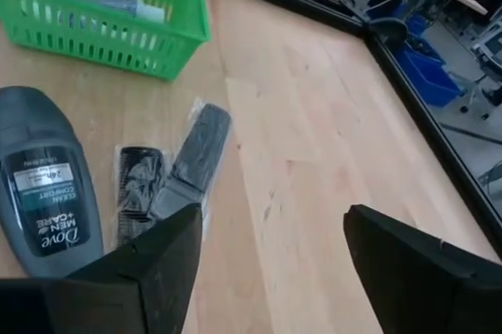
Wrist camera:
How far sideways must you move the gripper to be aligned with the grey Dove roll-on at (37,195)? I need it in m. 0.11m to the left or so.
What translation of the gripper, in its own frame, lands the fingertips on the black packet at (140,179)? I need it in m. It's 0.08m to the left, 0.03m down and 0.10m forward.
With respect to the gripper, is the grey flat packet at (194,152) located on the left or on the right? Looks like left.
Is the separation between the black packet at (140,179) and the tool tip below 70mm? no
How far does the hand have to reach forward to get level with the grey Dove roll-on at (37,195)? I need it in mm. 39mm more.
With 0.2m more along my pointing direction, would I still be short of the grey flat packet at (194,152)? no
